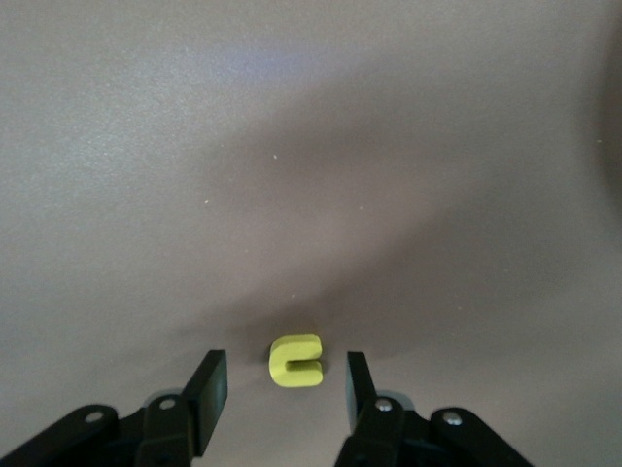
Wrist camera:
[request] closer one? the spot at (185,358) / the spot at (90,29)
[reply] spot at (90,29)
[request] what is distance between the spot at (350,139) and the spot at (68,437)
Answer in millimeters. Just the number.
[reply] 134
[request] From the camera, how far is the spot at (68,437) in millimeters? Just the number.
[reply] 100
